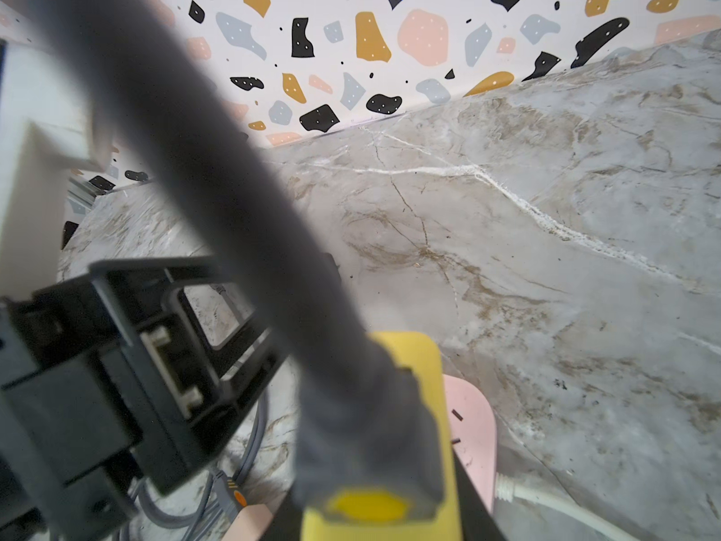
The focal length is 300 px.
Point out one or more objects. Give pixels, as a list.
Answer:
- grey cable [236,211]
- yellow charger [416,370]

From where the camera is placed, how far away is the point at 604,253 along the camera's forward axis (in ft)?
0.70

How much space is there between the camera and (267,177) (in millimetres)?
55

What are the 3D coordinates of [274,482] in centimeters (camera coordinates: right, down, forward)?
(-6.3, 14.8, 23.4)

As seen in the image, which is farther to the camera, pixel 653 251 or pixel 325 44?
pixel 325 44

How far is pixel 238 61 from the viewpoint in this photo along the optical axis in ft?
1.33

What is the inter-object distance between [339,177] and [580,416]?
0.32 meters

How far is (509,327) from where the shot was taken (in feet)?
0.71

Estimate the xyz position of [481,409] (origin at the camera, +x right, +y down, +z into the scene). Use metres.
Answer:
(0.071, 0.076, 0.173)

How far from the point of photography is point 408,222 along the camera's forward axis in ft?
0.99

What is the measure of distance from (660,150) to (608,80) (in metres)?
0.10

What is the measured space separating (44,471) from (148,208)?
0.54 m

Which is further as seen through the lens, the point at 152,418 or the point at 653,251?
the point at 653,251

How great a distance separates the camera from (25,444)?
7.8 centimetres

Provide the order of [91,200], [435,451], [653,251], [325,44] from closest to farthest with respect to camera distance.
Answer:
[435,451] → [653,251] → [325,44] → [91,200]

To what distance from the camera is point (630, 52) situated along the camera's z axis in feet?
1.04

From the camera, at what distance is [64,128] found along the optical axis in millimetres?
116

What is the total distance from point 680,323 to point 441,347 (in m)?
0.15
